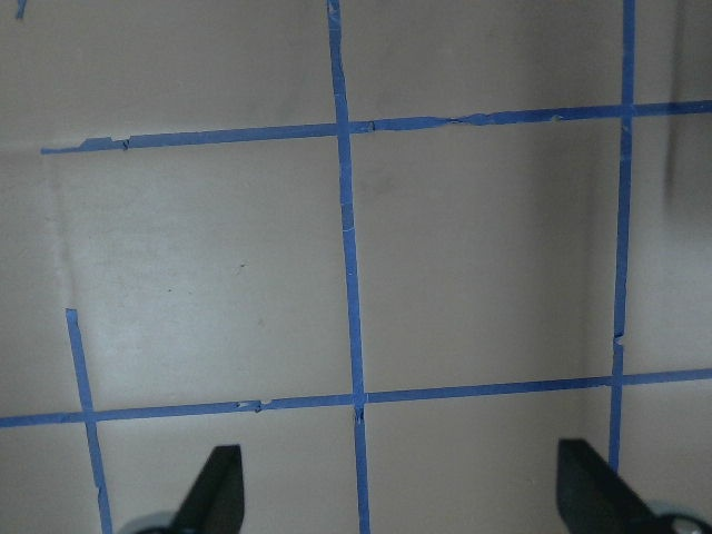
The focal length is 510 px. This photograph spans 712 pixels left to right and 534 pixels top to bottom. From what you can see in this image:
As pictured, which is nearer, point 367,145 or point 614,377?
point 367,145

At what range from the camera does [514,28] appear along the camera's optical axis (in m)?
0.42

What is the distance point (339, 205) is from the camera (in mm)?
440

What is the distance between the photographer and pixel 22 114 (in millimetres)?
419

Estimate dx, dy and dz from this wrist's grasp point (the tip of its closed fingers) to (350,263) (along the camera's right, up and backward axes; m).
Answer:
(-0.021, 0.060, -0.290)

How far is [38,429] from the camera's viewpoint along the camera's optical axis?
0.47 metres

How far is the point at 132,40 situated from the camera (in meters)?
0.41

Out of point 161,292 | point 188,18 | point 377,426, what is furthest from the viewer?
point 377,426

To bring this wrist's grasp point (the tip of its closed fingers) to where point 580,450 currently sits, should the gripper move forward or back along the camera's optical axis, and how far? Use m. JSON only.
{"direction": "back", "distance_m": 0.023}

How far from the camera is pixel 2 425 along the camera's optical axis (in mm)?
467

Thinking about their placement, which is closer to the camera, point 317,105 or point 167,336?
point 317,105

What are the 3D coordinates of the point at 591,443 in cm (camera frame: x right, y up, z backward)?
(21.7, -17.1, -48.8)

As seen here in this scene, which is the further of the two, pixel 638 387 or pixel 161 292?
pixel 638 387

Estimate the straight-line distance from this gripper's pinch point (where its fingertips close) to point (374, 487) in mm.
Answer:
364

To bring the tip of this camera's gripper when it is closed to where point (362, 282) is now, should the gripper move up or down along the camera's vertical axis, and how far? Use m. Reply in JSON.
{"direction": "up", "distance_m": 0.044}

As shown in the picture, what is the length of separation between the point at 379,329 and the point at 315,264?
8.3 centimetres

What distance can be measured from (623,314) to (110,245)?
45.7 centimetres

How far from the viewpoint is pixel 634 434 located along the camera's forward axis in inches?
19.18

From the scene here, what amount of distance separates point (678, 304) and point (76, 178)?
538 millimetres

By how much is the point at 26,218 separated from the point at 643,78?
0.53 meters

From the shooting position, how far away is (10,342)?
17.83 inches

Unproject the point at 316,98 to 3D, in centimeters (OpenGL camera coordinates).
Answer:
(-3.8, 13.6, -42.4)

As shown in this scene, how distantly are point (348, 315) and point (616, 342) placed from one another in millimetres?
247

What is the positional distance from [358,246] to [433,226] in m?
0.07

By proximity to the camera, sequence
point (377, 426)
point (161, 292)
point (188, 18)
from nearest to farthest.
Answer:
point (188, 18)
point (161, 292)
point (377, 426)

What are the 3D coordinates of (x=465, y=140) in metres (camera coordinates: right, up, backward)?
(0.087, 0.103, -0.433)

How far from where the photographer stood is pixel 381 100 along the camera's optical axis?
0.43 metres
